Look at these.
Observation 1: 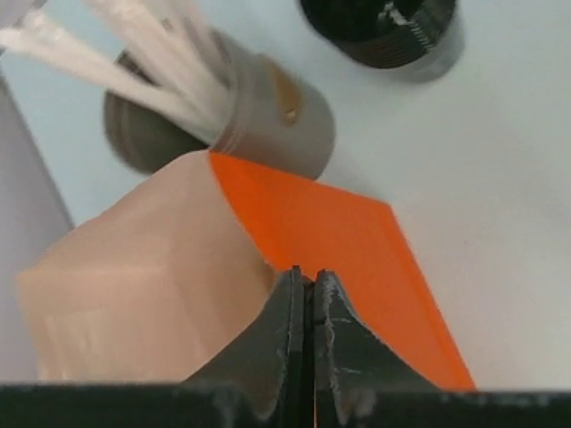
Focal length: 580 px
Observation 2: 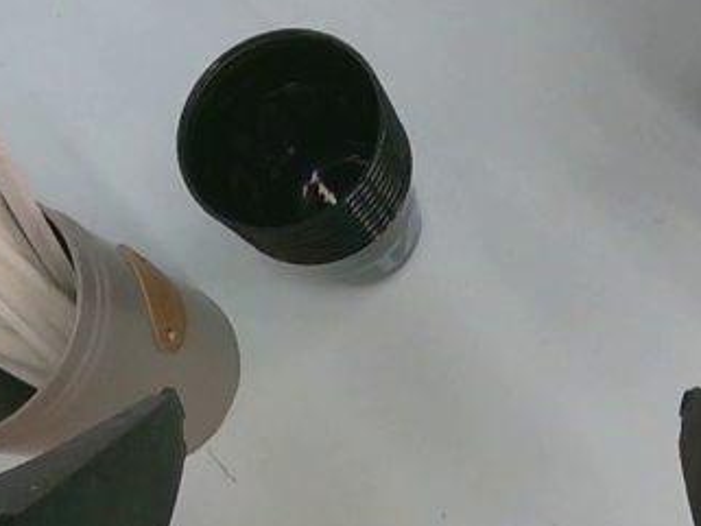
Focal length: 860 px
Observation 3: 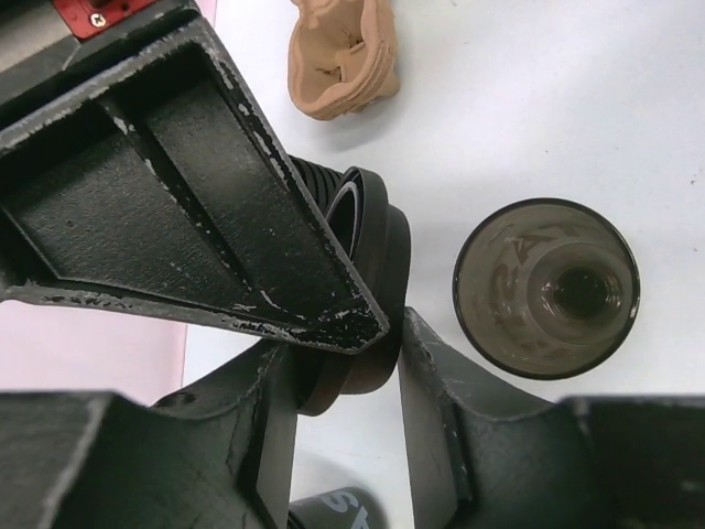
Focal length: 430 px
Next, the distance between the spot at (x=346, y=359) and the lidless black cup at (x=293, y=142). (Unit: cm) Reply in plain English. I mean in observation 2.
12.1cm
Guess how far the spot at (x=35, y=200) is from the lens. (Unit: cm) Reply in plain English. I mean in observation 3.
Its depth is about 8.5cm.
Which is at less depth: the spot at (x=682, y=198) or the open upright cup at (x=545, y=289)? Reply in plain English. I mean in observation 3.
The spot at (x=682, y=198) is closer.
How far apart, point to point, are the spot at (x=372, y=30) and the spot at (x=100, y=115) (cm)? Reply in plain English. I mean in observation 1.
Around 32.5cm, point to point.
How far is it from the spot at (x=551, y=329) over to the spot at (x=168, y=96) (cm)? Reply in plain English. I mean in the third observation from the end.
About 31.6cm apart.
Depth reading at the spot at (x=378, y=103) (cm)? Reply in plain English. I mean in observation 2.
Its depth is about 36.5cm.
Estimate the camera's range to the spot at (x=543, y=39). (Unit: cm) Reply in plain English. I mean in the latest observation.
It's roughly 31.0cm from the lens.
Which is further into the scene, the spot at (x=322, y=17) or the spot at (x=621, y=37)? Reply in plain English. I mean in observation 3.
The spot at (x=322, y=17), it's more distant.
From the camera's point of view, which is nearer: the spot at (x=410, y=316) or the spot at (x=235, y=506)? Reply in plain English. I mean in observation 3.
the spot at (x=235, y=506)
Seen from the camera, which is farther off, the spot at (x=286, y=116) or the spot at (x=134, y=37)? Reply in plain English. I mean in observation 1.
The spot at (x=286, y=116) sits farther back.
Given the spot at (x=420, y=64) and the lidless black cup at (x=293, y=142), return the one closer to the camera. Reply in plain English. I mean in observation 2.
The lidless black cup at (x=293, y=142) is closer to the camera.
